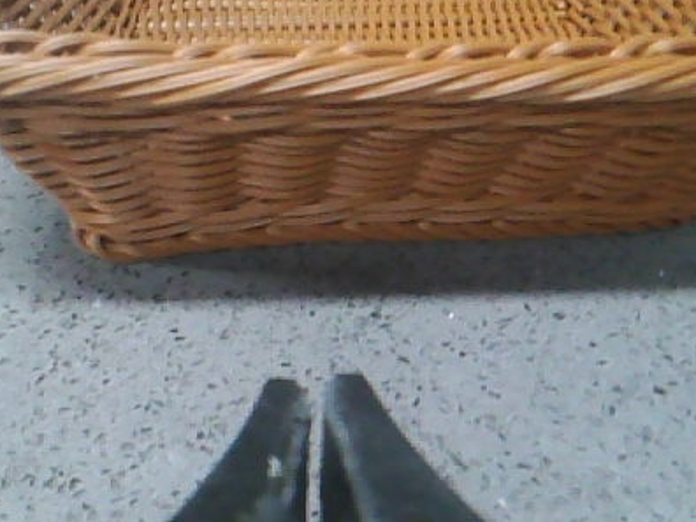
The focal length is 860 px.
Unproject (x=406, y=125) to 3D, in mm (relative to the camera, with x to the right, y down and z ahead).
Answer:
(13, -29, 186)

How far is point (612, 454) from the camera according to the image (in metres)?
0.183

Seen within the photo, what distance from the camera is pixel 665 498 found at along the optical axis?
17.4cm

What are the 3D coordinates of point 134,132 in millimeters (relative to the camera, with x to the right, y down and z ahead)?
(-46, -28, 184)

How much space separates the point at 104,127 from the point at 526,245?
12.2cm

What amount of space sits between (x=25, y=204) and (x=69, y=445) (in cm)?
9.8

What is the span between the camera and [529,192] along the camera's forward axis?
22.0 centimetres

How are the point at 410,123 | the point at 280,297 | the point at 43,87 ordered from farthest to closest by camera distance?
the point at 280,297 > the point at 410,123 > the point at 43,87

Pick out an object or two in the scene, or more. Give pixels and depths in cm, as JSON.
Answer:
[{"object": "brown basket", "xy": [364, 78], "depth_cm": 17.3}]

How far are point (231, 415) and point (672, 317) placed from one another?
11.2cm

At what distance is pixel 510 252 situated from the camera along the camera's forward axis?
0.787ft

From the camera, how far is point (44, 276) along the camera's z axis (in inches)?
8.79

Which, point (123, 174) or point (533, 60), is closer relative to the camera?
point (533, 60)

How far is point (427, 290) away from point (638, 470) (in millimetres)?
68

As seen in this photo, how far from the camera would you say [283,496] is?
3.18 inches

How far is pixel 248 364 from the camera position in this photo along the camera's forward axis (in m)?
0.200

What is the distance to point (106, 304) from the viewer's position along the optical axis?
0.706 feet

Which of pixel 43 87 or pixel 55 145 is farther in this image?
pixel 55 145
